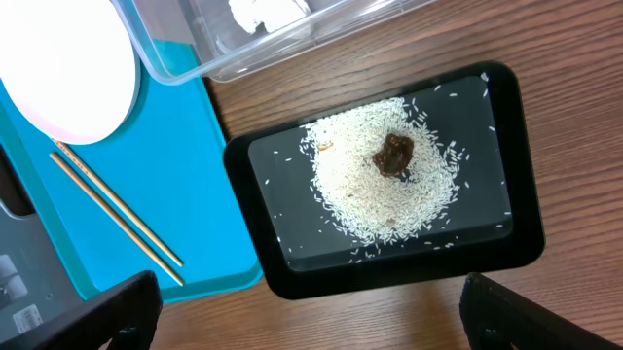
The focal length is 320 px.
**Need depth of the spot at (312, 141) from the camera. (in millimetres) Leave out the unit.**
331

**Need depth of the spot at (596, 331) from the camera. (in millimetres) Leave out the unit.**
322

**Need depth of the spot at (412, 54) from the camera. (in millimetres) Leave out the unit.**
295

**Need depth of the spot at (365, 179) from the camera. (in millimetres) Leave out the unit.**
329

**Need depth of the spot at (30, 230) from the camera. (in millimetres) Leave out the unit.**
428

